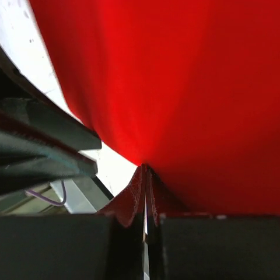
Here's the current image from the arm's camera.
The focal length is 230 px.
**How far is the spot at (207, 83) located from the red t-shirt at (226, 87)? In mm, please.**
They're about 10 mm apart.

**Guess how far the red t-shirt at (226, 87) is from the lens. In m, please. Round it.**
Estimated at 0.10 m.

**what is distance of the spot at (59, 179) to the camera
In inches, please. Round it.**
Close to 7 in.

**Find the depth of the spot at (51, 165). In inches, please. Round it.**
About 6 in from the camera.

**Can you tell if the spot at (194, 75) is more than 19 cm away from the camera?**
No

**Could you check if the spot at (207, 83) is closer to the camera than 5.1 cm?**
No

